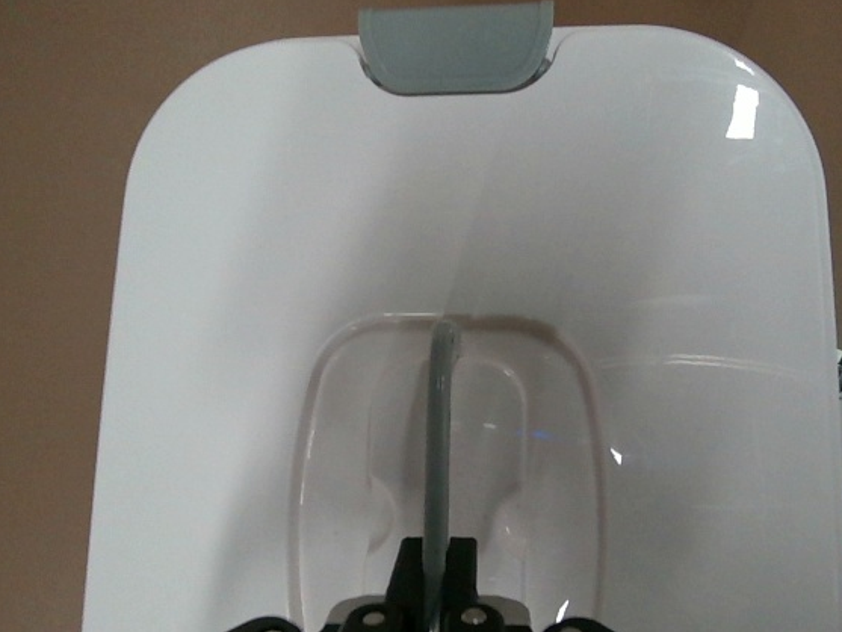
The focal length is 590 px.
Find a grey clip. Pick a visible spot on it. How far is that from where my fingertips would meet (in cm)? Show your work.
Where the fingertips would meet: at (436, 572), depth: about 16.4 cm
Grey clip: at (433, 50), depth: about 18.0 cm
Forward = object depth - fingertip depth = 18.0 - 16.4 = 1.6 cm
Right of the fingertips: about -0.2 cm
Down from the fingertips: about -15.5 cm
Total distance = sqrt(forward^2 + right^2 + down^2) = sqrt(1.6^2 + (-0.2)^2 + (-15.5)^2) = 15.6 cm
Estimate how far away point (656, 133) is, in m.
0.178
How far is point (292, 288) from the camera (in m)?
0.194
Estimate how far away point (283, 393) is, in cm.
19.6
